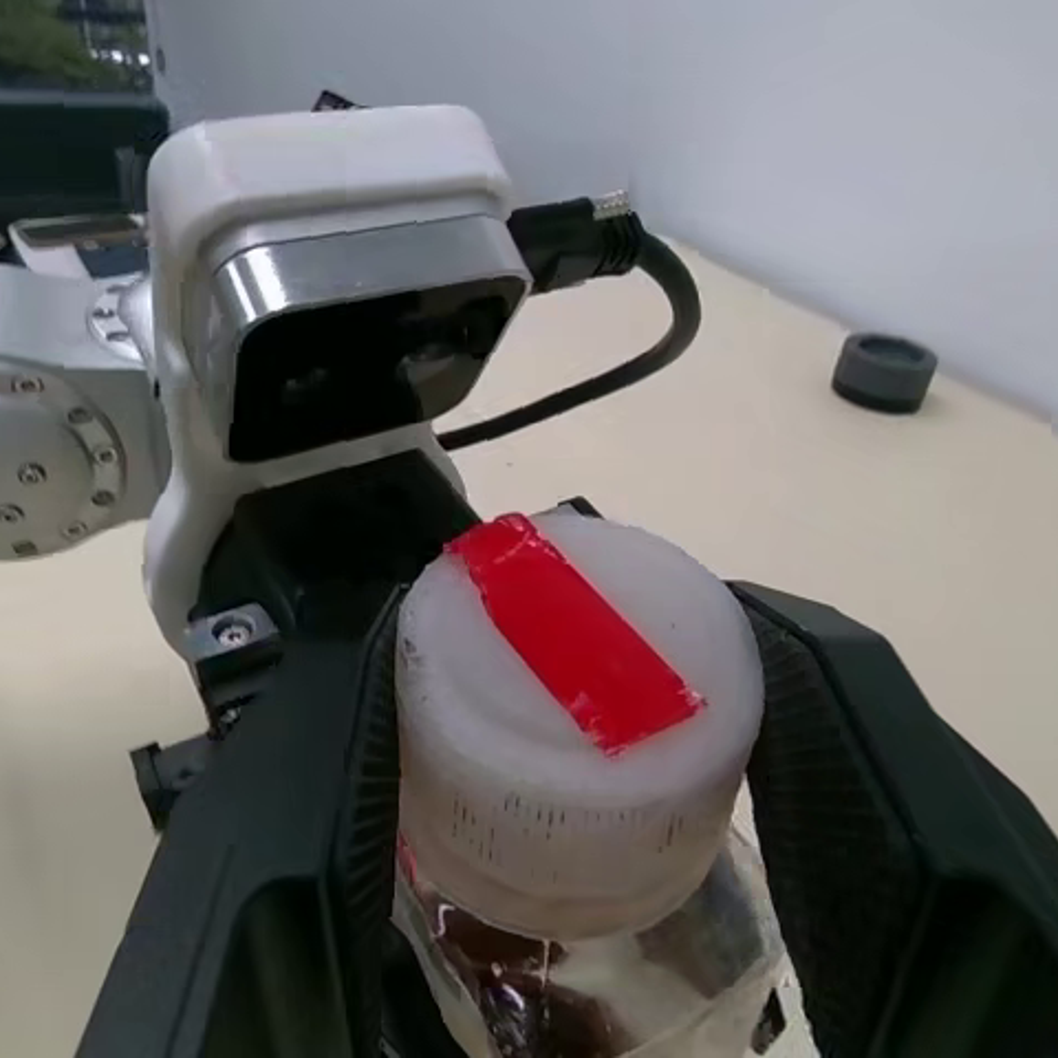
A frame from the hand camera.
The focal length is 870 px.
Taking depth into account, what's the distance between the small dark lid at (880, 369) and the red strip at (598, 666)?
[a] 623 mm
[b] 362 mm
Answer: [a]
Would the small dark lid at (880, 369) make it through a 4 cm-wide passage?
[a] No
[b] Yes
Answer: [a]
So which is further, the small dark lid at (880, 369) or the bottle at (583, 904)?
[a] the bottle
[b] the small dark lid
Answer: [b]
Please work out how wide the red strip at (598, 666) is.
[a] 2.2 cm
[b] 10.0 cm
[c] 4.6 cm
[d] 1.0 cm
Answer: [d]
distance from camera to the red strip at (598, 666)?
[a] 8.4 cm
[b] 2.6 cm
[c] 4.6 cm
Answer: [a]
